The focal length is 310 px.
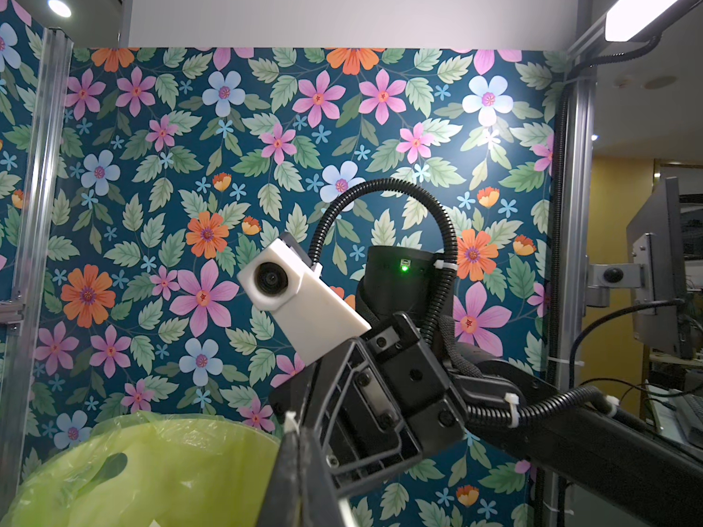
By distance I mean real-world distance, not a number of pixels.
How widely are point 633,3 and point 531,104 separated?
0.159 meters

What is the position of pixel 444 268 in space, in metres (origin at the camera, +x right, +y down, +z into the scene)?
(0.068, 0.004, 0.253)

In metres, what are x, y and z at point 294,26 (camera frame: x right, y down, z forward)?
(-0.128, -0.480, 0.678)

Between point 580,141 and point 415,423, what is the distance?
24.55 inches

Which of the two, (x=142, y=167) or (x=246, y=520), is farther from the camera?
(x=142, y=167)

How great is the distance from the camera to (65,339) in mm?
552

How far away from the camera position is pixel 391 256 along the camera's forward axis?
0.872ft

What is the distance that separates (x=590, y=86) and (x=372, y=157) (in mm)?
381

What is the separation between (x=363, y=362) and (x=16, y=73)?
2.668 ft

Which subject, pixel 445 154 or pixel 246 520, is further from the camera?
pixel 445 154

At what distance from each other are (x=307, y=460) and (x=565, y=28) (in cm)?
87.0

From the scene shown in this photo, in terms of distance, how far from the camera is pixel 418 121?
62.3cm

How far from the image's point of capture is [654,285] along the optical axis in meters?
0.542

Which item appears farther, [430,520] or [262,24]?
[262,24]

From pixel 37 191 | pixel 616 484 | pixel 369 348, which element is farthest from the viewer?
pixel 37 191

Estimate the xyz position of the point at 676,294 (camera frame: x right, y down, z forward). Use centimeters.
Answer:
(39.0, 3.6, 44.8)

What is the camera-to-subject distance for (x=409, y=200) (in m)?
0.613

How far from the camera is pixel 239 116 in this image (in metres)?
0.602

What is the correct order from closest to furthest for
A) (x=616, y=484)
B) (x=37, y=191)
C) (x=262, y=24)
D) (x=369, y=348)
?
(x=369, y=348), (x=616, y=484), (x=37, y=191), (x=262, y=24)

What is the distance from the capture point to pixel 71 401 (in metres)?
0.548

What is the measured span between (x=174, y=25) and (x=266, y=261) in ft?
2.541

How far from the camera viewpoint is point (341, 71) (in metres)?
0.620

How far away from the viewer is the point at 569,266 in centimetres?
60.2
